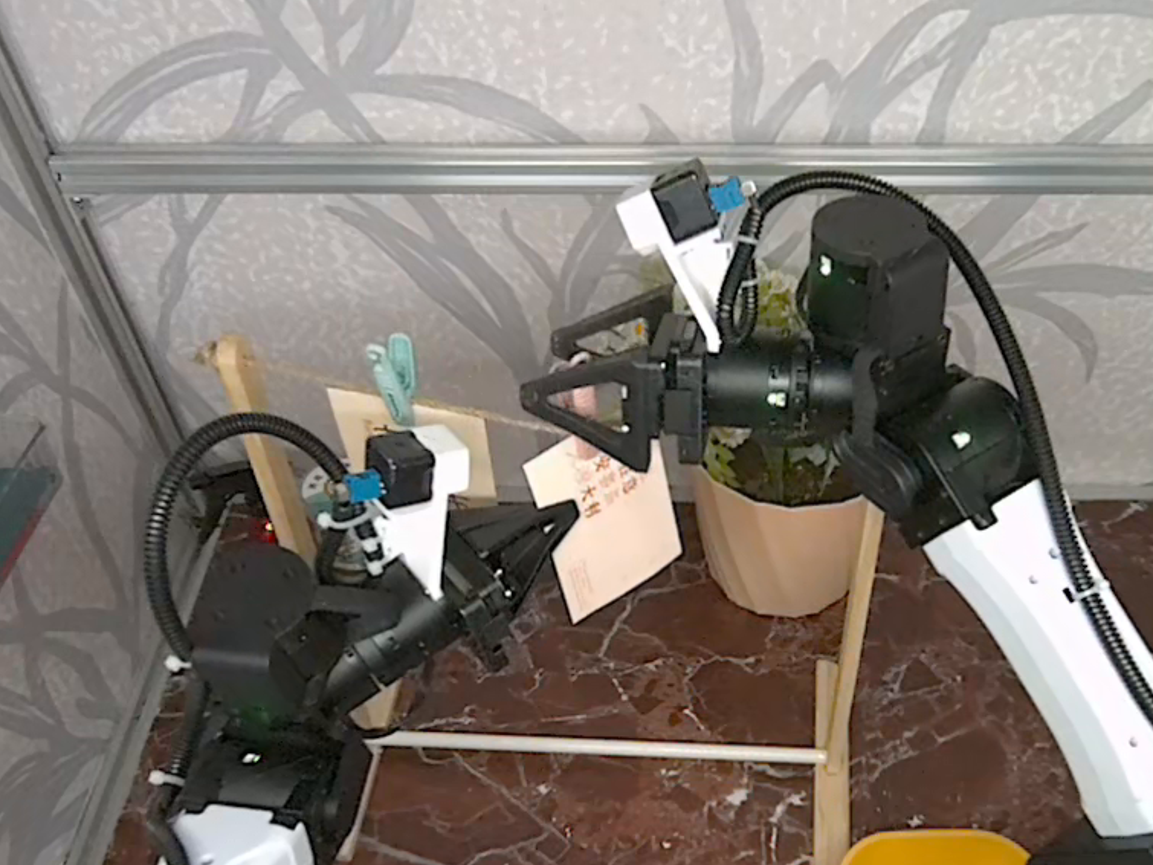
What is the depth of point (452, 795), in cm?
100.2
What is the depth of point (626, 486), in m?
0.711
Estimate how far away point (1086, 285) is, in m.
1.074
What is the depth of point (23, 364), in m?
0.959
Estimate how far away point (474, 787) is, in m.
1.006
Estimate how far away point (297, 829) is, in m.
0.558
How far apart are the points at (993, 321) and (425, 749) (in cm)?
65.9
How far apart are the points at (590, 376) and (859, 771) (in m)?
0.537
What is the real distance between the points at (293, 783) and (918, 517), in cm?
34.9
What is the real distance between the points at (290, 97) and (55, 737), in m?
0.592
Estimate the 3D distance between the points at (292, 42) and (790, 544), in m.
0.581
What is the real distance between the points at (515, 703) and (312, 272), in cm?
44.9
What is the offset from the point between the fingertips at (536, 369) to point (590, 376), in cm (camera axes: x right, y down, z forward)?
3.5, 1.4, -5.2
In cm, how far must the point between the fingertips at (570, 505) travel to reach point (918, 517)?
22.1
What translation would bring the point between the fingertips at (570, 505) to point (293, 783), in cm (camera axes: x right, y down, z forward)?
-13.0, 15.1, -11.3
